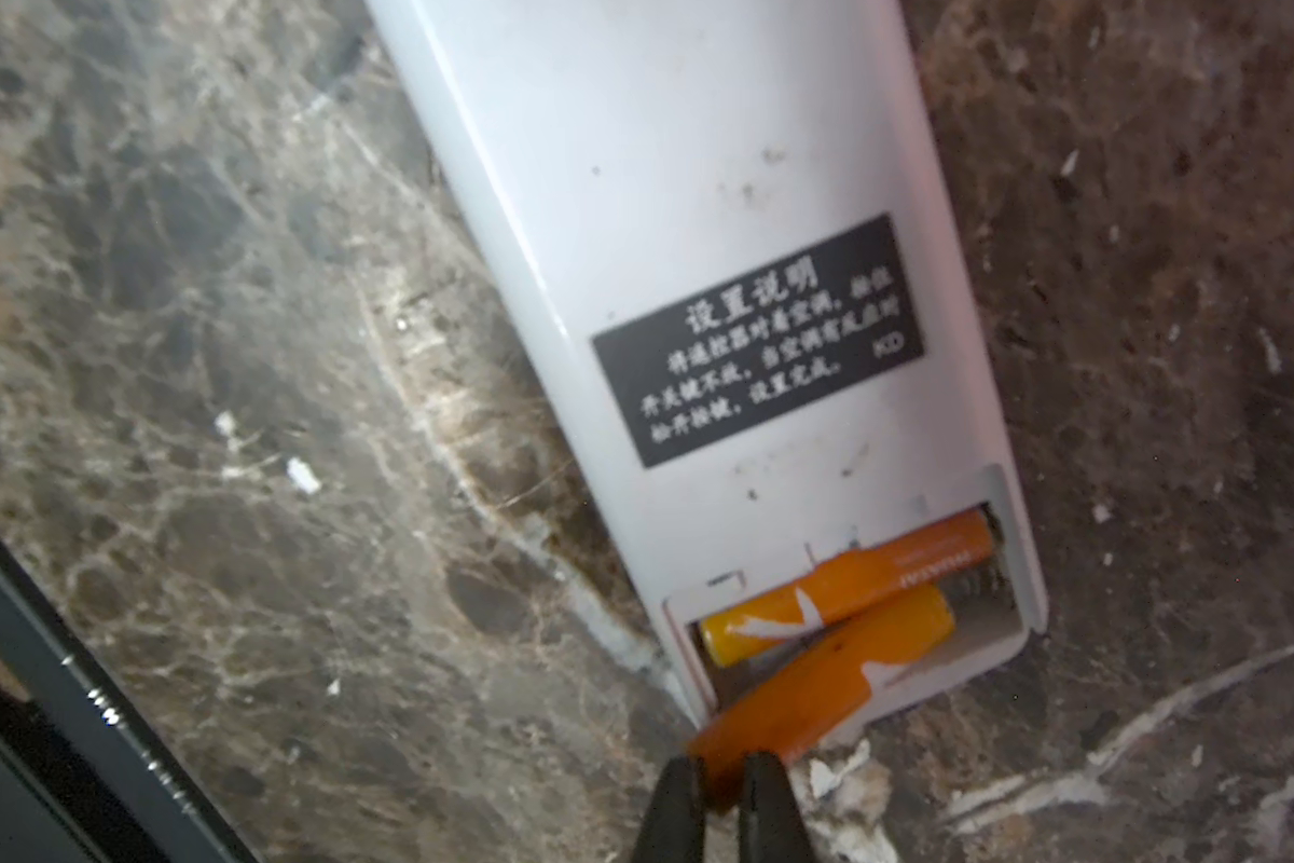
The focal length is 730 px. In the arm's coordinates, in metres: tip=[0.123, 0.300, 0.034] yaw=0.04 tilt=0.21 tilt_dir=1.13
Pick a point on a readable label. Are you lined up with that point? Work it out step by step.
Readable label: at (800, 327)
Going straight down, the gripper lands at: (692, 666)
Gap right in the image: about 0.011 m
Gap up in the image: about 0.058 m
Image right, in the arm's axes = (cos(yaw), sin(yaw)) = (cos(0.04), sin(0.04)) = (0.999, 0.040)
Image up, in the arm's axes = (-sin(yaw), cos(yaw)) = (-0.040, 0.999)
Move = gap right * image right + gap up * image up = 0.011 * (0.999, 0.040) + 0.058 * (-0.040, 0.999) = (0.009, 0.058) m
Target = tip + move = (0.123, 0.300) + (0.009, 0.058) = (0.132, 0.358) m
Length of the move = sqrt(0.009^2 + 0.058^2) = 0.059 m
Lined up (within 0.02 m)? 0.059 >= 0.02, so no
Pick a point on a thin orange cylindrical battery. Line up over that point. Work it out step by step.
Thin orange cylindrical battery: at (857, 579)
Going straight down, the gripper lands at: (692, 666)
Gap right in the image: about 0.021 m
Gap up in the image: about 0.025 m
Image right, in the arm's axes = (cos(yaw), sin(yaw)) = (cos(0.04), sin(0.04)) = (0.999, 0.040)
Image up, in the arm's axes = (-sin(yaw), cos(yaw)) = (-0.040, 0.999)
Move = gap right * image right + gap up * image up = 0.021 * (0.999, 0.040) + 0.025 * (-0.040, 0.999) = (0.020, 0.026) m
Target = tip + move = (0.123, 0.300) + (0.020, 0.026) = (0.143, 0.326) m
Length of the move = sqrt(0.020^2 + 0.026^2) = 0.033 m
Lined up before moving (within 0.02 m)? 0.033 >= 0.02, so no
